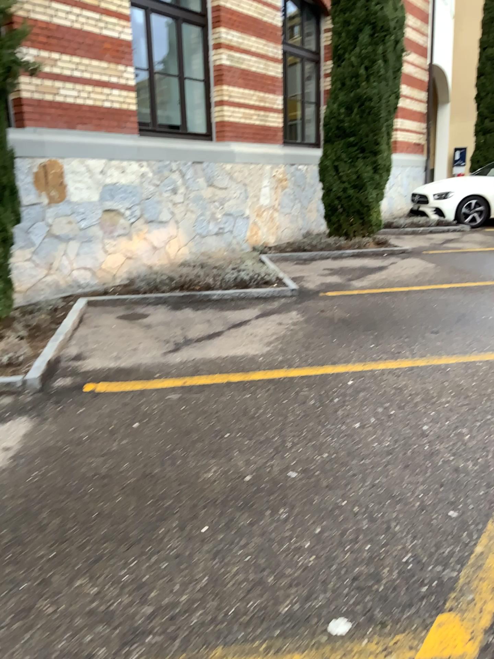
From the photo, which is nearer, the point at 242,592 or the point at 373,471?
the point at 242,592

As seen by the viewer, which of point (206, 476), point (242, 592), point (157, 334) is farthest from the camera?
point (157, 334)

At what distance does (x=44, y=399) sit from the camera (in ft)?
11.5

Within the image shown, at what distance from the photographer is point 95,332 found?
4.71m

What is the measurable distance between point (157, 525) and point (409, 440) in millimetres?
1373

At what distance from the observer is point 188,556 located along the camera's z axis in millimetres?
2043

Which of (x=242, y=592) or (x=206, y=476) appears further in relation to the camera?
(x=206, y=476)

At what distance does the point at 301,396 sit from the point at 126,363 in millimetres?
1408

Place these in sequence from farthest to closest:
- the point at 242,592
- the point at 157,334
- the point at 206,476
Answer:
the point at 157,334, the point at 206,476, the point at 242,592

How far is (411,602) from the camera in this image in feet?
5.89

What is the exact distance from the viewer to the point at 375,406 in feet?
10.6

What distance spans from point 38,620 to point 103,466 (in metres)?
0.96

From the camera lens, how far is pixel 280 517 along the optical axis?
7.40ft

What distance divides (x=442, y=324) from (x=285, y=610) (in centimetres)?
343

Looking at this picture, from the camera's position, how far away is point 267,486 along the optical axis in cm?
248

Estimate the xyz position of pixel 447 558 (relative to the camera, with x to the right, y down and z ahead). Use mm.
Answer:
(732, 857, 1986)

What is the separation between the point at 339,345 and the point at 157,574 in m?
2.71

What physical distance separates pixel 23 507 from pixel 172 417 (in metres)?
1.04

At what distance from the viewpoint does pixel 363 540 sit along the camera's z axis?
2102mm

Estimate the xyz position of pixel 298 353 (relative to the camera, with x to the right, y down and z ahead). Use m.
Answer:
(0.40, 0.23, 4.22)

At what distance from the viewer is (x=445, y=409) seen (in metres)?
3.14

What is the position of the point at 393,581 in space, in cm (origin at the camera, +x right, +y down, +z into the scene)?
(51, 90, 189)
